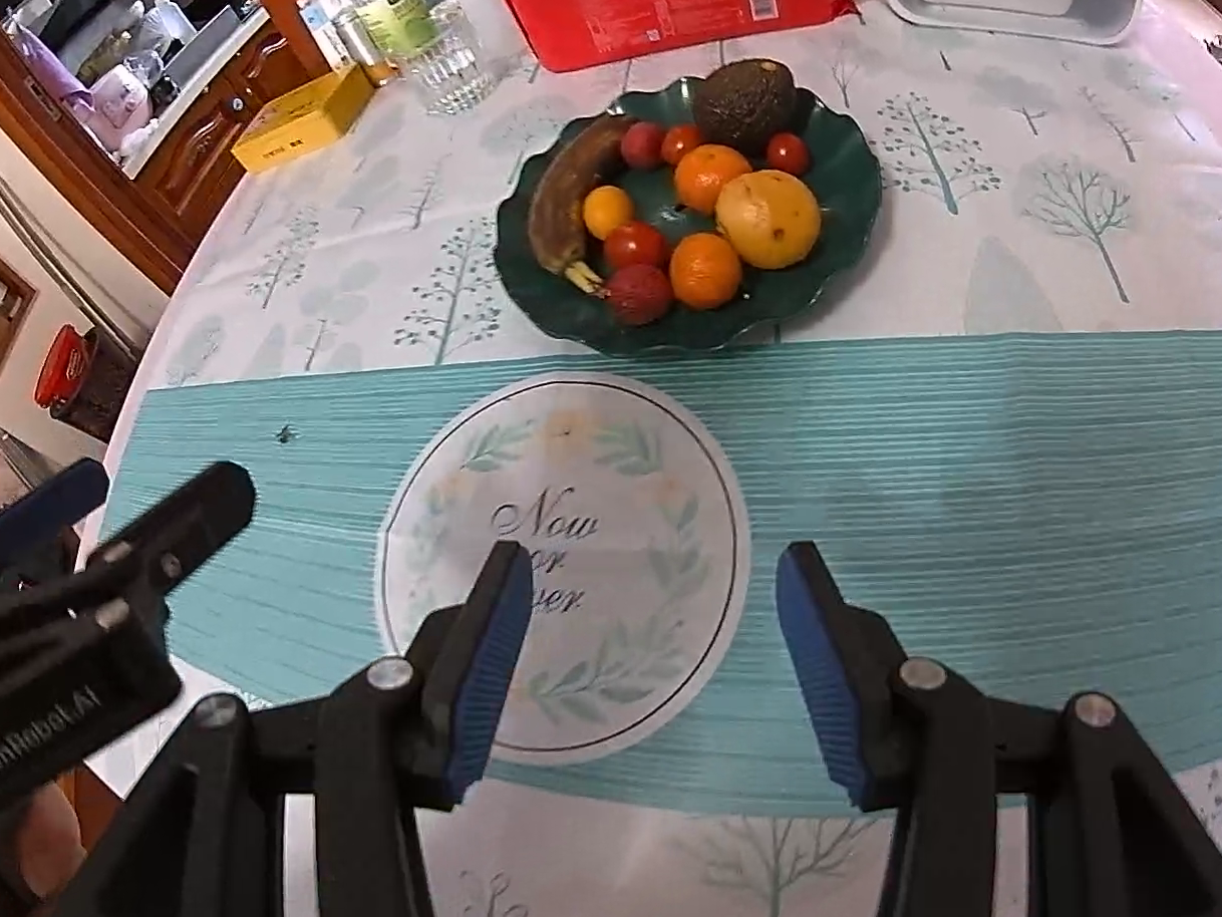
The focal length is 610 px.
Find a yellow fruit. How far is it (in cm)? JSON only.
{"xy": [771, 219], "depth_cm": 29.6}
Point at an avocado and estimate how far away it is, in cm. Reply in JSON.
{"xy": [742, 105], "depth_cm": 34.1}
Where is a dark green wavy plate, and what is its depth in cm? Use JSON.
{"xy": [843, 178], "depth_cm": 34.5}
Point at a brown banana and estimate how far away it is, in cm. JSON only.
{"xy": [559, 241], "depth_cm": 35.2}
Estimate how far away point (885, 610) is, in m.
0.239
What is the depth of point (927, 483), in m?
0.260
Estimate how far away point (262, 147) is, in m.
0.596
